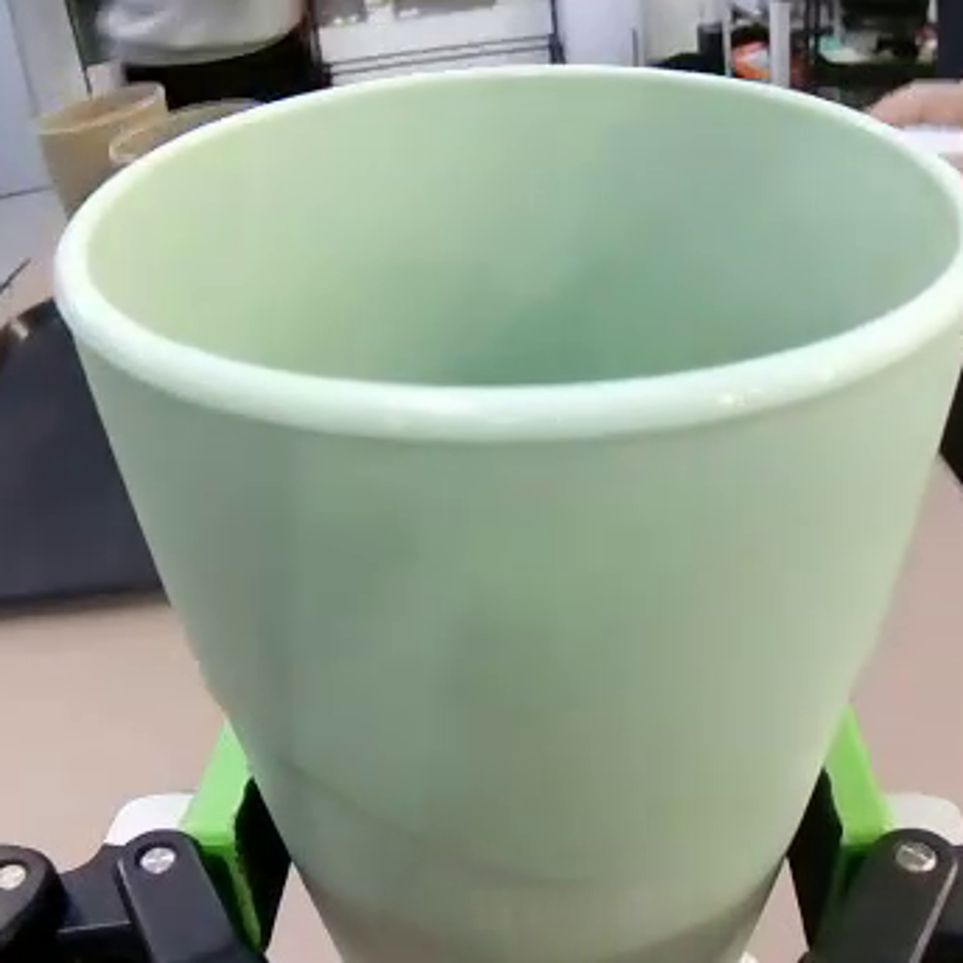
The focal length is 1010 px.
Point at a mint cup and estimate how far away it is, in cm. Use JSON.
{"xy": [709, 328], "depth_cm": 12.2}
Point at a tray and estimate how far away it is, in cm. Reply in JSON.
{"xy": [12, 516], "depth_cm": 49.5}
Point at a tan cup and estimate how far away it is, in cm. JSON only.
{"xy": [79, 132], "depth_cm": 54.4}
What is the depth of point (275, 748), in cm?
8.6
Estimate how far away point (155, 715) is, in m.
0.379
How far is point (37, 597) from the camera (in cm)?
42.9
